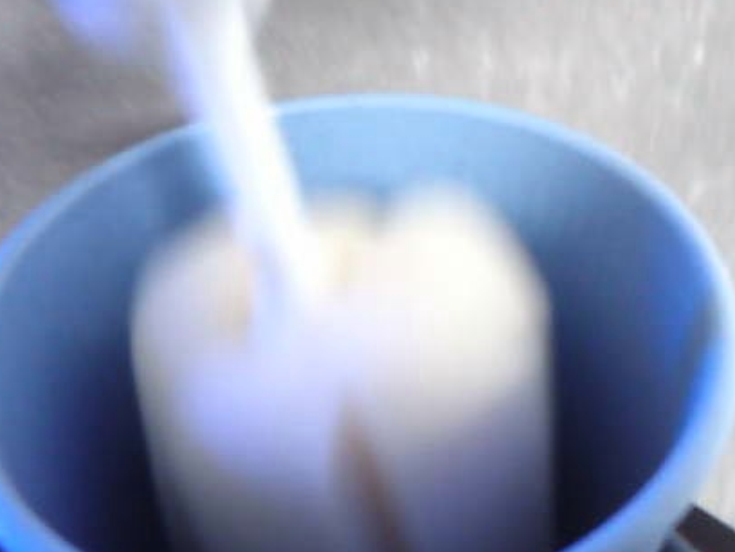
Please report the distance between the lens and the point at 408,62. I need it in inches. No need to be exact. Roughly 10 inches from the viewpoint.
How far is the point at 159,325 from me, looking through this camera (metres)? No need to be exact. About 0.11 metres from the camera.
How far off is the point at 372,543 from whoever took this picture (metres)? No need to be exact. Roughly 0.10 metres.
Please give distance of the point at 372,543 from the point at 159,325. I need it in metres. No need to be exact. My estimate is 0.04 metres.
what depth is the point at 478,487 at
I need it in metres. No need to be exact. About 0.10 metres from the camera.
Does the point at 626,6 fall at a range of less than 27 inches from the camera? yes
